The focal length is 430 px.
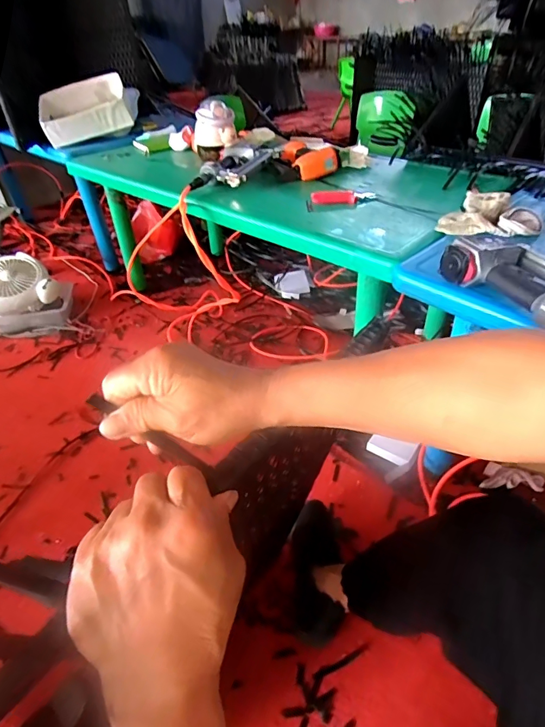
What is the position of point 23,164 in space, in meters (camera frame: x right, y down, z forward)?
(-1.279, -1.019, 2.235)

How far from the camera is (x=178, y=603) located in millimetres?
202

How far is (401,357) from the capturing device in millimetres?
257

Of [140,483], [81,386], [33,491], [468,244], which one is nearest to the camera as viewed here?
[140,483]

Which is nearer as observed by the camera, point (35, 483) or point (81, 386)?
point (35, 483)

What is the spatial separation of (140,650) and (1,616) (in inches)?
32.33

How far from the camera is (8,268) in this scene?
148.7 cm

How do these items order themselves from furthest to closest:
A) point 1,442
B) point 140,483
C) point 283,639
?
point 1,442
point 283,639
point 140,483

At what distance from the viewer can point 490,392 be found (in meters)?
0.231

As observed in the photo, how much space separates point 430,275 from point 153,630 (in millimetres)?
634

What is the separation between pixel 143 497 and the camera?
234 millimetres

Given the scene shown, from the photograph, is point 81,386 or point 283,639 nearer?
point 283,639

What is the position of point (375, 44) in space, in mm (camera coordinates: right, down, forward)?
(473, -1457, 1990)

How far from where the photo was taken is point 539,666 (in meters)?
0.370

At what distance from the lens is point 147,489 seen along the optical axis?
0.240m

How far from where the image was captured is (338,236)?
2.741 ft

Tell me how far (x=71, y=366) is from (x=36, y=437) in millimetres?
282

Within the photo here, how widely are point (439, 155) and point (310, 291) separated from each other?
2.105 feet

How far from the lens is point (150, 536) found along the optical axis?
0.686 feet

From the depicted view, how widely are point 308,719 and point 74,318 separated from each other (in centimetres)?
139.5

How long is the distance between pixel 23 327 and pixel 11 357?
0.491ft

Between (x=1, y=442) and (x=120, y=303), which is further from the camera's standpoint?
(x=120, y=303)

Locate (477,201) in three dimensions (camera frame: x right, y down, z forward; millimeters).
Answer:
(406, -320, 860)
